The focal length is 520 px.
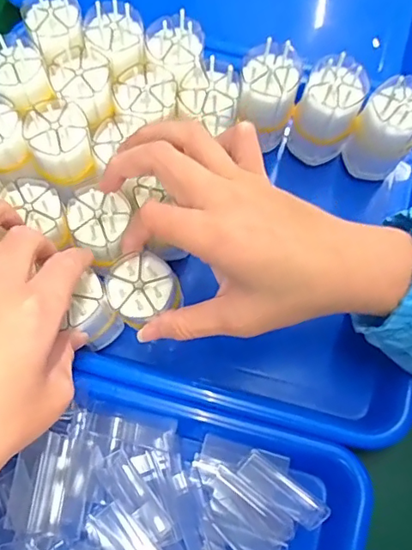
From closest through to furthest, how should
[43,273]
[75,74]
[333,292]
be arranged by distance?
[43,273] → [333,292] → [75,74]

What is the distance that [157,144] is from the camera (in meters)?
0.278

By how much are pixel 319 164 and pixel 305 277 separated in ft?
0.523

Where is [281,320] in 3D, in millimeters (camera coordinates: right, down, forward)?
(40, 26, 280)

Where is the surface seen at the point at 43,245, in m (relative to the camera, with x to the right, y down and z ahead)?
(-0.083, -0.014, 0.267)

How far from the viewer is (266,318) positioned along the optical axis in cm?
27.9

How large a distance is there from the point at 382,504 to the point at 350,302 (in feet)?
0.545

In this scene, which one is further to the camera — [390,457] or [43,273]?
[390,457]

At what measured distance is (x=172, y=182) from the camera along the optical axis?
0.276 meters

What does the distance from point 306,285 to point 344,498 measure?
133mm

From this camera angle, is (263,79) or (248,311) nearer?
(248,311)

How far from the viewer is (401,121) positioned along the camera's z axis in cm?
35.2

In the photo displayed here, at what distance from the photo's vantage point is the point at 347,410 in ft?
1.112

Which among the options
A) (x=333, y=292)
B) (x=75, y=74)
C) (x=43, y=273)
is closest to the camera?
(x=43, y=273)

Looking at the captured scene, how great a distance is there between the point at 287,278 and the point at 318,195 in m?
0.162

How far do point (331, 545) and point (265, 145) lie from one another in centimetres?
27.5

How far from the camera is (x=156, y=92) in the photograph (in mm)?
346

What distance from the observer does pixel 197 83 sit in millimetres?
351

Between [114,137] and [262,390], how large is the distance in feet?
0.609

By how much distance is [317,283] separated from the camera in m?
0.272

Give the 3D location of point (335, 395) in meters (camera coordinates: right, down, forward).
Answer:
(0.086, 0.082, 0.344)

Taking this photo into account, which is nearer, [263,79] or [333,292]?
[333,292]

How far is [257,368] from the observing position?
35.1cm
